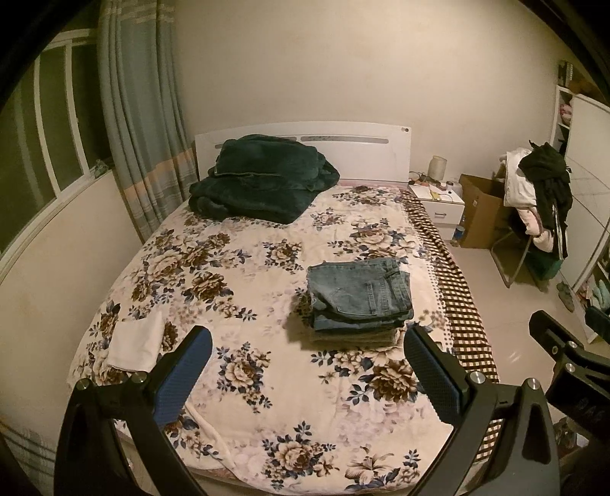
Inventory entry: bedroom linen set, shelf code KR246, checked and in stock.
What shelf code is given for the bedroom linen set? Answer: KR246
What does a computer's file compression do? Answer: It encodes data so that it takes up less storage space.
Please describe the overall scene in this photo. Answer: This is a bedroom with a large bed covered in a flowery spread, with a dark green blanket, a stack of folded denim and a white cloth on it. A window and curtain are on the left, while a white nightstand, a cardboard box and a chair piled with clothes are on the right. Dark gripper parts show along the bottom and right edges.
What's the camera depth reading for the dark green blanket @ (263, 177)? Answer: 1357 mm
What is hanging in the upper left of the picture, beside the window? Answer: It is a long blue-grey curtain with some striped bands.
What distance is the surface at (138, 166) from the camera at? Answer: 1197 mm
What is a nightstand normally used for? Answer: Holding things within reach of a bed.
